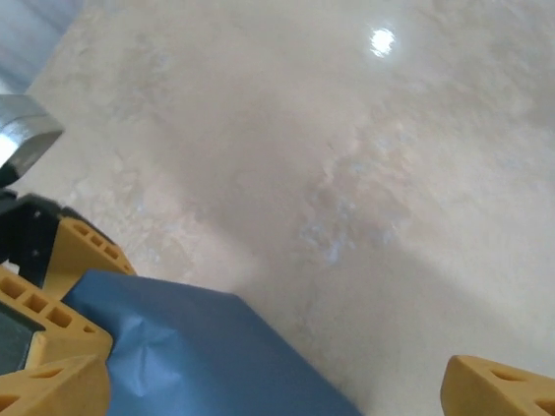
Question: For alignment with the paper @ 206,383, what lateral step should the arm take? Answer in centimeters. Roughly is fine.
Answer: left: 3 cm

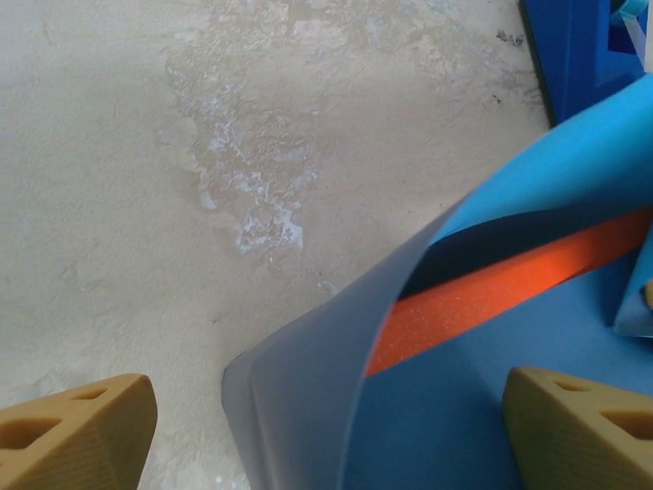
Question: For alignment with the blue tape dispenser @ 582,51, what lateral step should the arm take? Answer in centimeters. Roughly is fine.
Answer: right: 20 cm

